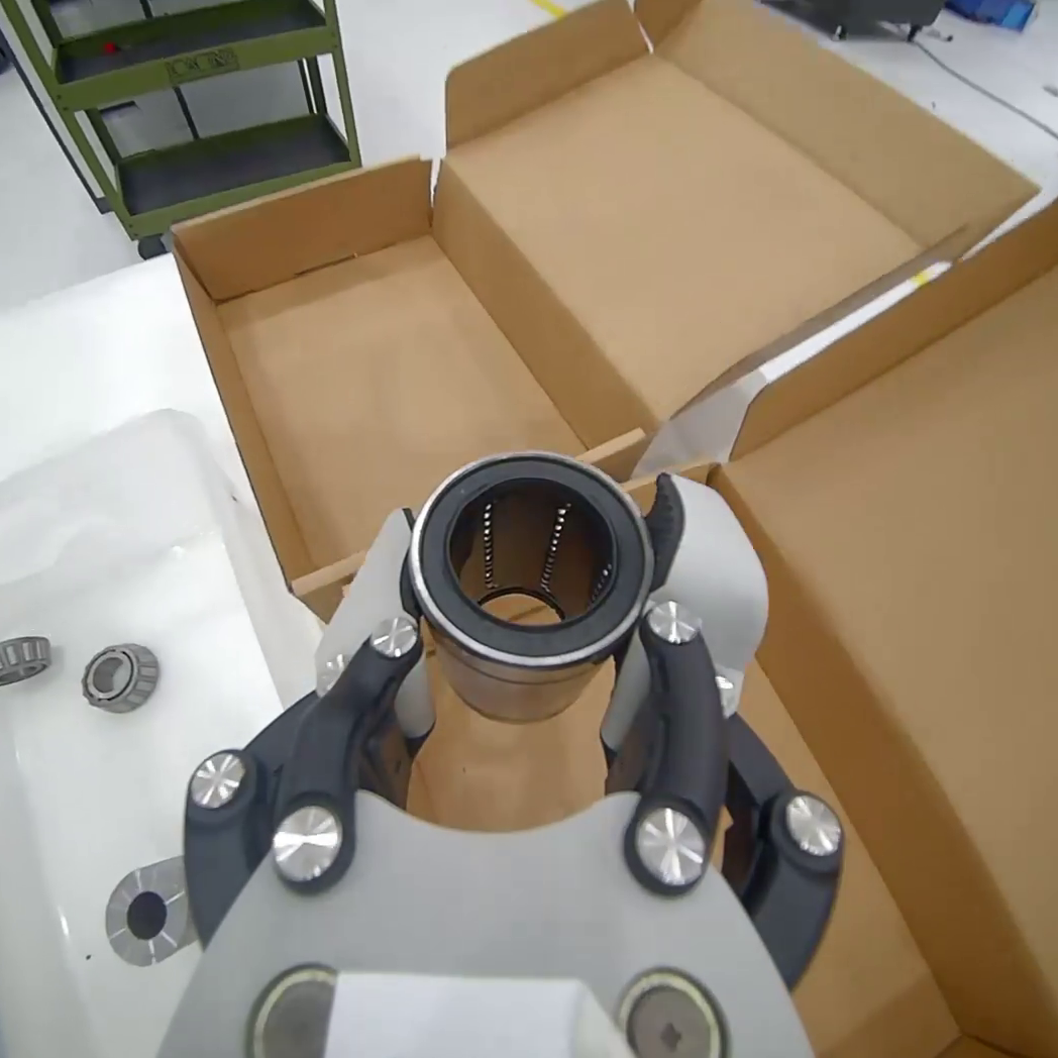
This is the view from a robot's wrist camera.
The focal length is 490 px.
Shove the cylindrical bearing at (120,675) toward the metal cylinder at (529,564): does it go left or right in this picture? right
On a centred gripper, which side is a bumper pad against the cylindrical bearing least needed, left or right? right
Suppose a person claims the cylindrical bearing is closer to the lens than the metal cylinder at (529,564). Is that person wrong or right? wrong
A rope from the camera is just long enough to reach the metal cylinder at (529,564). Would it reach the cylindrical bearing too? no
